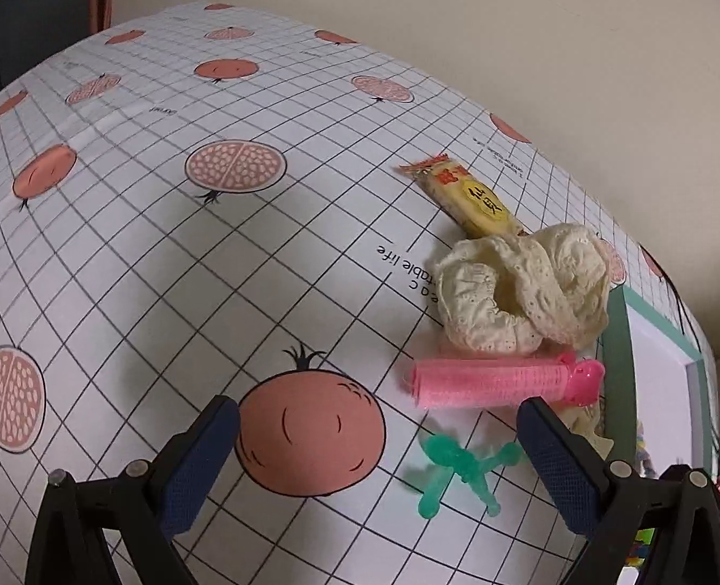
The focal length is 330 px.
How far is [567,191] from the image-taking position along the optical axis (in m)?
0.332

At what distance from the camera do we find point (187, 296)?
0.498ft

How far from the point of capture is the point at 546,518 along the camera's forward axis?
138 millimetres

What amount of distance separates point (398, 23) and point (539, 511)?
57.8 centimetres

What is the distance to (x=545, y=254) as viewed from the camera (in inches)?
6.40

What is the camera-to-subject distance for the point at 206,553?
0.096 meters

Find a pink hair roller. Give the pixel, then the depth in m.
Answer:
(506, 381), 0.139 m

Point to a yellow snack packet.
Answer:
(463, 195)

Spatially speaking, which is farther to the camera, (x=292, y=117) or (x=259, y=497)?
(x=292, y=117)

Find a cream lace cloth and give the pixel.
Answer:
(522, 291)

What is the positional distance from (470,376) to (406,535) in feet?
0.272

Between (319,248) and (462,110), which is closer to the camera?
(319,248)

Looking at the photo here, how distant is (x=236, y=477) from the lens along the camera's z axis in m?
0.118

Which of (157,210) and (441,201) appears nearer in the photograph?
(157,210)

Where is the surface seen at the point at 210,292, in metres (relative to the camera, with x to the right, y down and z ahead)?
(-0.077, 0.000, 0.157)

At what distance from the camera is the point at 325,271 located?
7.13 inches

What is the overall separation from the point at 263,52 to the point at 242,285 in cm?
33.0

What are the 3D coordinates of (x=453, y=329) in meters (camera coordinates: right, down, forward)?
(0.049, 0.019, 0.165)

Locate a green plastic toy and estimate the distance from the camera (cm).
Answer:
(458,466), 13.9 cm

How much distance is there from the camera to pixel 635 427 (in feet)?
0.491

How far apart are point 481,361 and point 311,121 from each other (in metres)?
0.229
